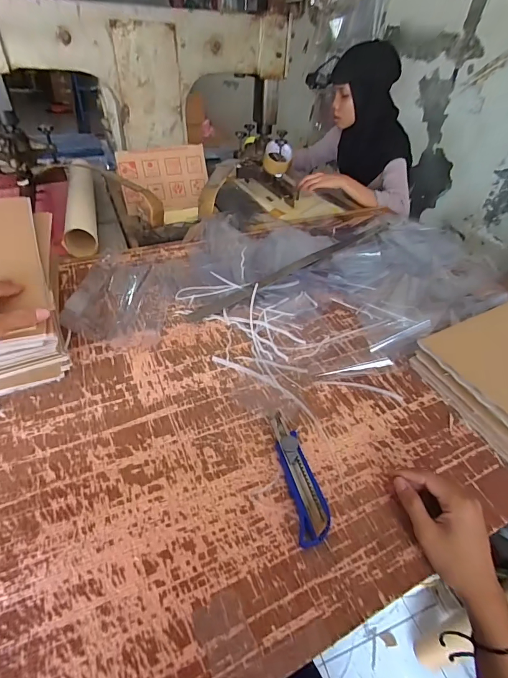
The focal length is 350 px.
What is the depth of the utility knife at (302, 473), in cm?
43.4
